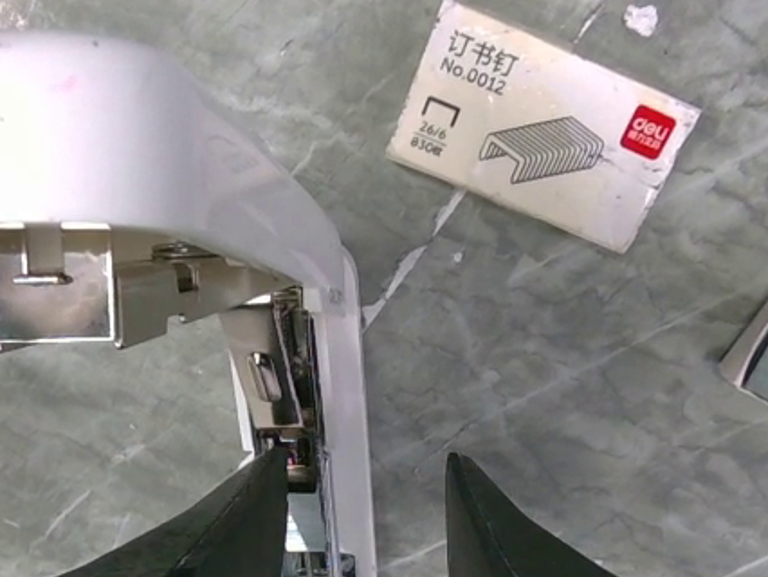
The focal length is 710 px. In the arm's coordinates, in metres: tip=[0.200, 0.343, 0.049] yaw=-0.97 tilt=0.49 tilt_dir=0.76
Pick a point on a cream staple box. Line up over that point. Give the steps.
Cream staple box: at (512, 119)
Where the gripper would land: (380, 400)
Offset right in the picture ~ 0.028 m
Offset up in the picture ~ 0.069 m
Picture right, in the arm's axes = (cos(yaw), sin(yaw)) = (cos(-0.97), sin(-0.97)) = (0.565, -0.825)
Picture up, in the arm's axes = (-sin(yaw), cos(yaw)) = (0.825, 0.565)
Move = offset right * picture right + offset up * picture up = 0.028 * (0.565, -0.825) + 0.069 * (0.825, 0.565) = (0.073, 0.016) m
Goal = tip + move = (0.200, 0.343) + (0.073, 0.016) = (0.273, 0.359) m
Distance to move = sqrt(0.073**2 + 0.016**2) = 0.075 m
Lined up already (within 0.02 m)? 0.075 >= 0.02, so no
